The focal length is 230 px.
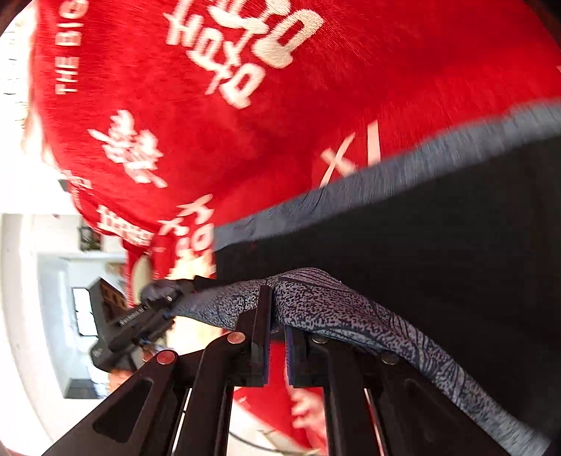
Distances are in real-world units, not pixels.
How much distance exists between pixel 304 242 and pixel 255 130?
0.463 feet

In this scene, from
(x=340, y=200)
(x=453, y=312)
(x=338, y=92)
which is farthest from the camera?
(x=340, y=200)

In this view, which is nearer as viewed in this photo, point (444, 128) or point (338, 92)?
point (444, 128)

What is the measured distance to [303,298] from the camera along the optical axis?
4.05 inches

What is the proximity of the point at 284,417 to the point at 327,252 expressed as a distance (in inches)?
10.50

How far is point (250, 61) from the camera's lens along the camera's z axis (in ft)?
0.526

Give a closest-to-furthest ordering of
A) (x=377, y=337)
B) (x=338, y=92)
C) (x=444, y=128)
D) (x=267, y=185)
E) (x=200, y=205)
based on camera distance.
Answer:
(x=377, y=337), (x=444, y=128), (x=338, y=92), (x=267, y=185), (x=200, y=205)

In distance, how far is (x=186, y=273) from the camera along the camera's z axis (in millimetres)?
569

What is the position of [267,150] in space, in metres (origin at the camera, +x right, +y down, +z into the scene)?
(-0.016, -0.100, 0.286)

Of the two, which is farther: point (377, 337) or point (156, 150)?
point (156, 150)

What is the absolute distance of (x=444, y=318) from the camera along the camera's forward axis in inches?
4.79

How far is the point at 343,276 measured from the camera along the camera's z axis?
20.5cm

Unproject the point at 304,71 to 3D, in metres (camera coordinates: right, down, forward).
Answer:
(0.021, -0.133, 0.160)

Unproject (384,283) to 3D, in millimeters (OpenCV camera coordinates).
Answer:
(85, 45, 170)

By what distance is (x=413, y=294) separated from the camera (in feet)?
0.480

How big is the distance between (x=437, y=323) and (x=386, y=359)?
0.101 metres

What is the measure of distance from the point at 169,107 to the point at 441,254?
0.320 meters

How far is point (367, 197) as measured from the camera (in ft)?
0.634

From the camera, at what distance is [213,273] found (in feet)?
1.436

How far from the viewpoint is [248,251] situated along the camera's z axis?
1.115 ft

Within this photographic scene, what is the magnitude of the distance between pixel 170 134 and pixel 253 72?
0.556ft

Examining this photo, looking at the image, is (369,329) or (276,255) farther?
(276,255)

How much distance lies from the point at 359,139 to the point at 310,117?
57 millimetres
